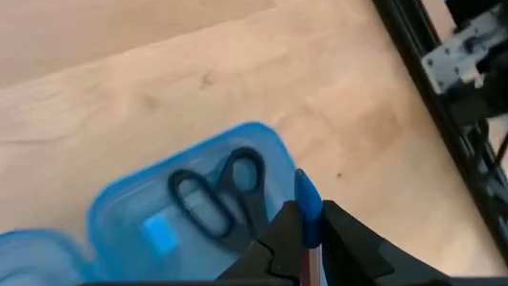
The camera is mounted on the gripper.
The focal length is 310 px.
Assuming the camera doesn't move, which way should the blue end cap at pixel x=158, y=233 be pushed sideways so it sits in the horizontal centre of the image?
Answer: right
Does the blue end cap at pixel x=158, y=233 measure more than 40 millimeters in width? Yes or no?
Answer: no
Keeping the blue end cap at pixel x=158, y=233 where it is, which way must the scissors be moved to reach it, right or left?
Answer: left
